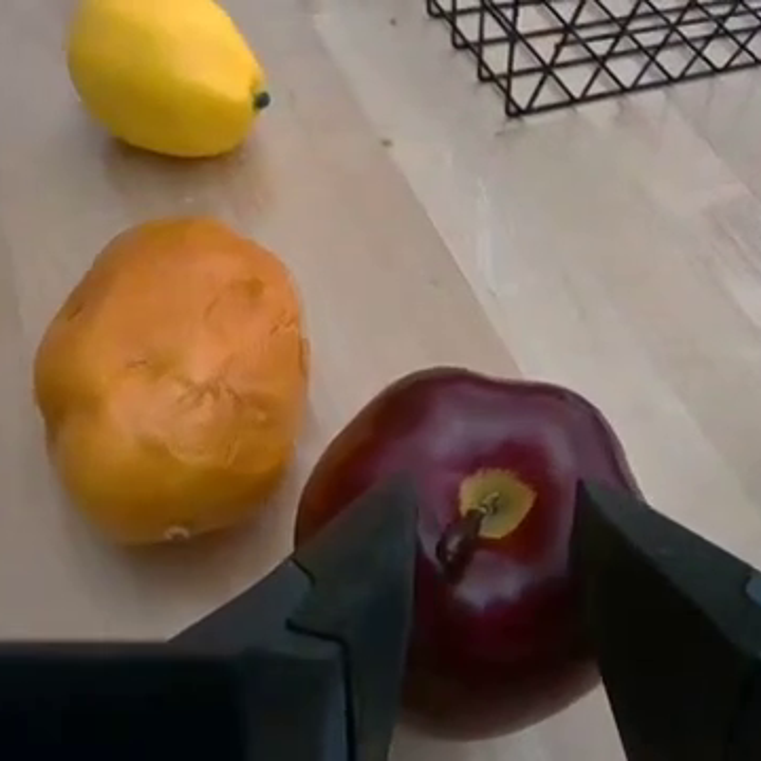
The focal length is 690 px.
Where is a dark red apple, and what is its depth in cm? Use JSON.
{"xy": [497, 442], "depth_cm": 11.3}
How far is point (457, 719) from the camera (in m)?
0.103
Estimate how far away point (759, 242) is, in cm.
27.6
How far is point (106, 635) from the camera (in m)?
0.168
